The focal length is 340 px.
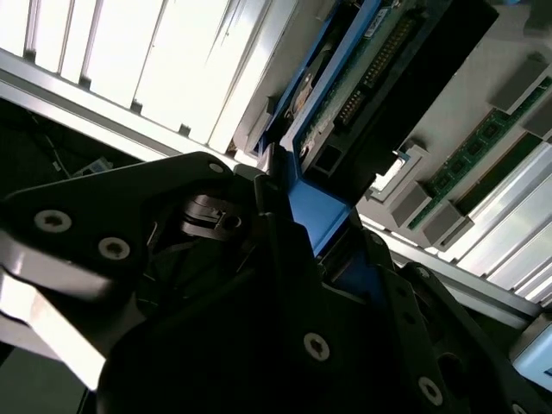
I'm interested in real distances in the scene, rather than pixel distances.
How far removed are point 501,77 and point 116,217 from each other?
273 mm

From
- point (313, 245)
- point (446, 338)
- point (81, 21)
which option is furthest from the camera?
point (81, 21)

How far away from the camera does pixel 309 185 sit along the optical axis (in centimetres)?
11.8

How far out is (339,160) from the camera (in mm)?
117

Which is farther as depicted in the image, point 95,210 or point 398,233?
point 398,233

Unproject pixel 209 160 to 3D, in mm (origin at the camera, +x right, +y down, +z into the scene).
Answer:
(-21, -15, 112)

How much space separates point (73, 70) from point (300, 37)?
0.551ft

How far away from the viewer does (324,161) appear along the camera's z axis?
0.388 ft

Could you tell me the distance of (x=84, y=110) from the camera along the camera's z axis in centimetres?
26.5

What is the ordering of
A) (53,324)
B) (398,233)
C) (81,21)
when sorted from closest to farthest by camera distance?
(53,324), (81,21), (398,233)

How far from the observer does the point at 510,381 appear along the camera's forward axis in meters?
0.086

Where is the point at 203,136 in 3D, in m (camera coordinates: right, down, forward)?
(-0.058, -0.055, 0.275)

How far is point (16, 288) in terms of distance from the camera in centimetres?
6.4

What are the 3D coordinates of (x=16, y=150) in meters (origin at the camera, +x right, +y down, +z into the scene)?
(-0.905, -0.192, 1.183)

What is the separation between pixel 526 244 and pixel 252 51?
305mm

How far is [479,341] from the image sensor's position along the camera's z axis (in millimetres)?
96

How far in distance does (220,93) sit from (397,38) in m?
0.172

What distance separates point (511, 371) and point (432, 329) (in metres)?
0.021

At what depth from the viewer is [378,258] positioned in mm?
113

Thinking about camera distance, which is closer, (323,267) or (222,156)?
(323,267)

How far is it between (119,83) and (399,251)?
0.932 feet

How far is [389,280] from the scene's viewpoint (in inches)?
3.83

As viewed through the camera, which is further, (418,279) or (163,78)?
(163,78)
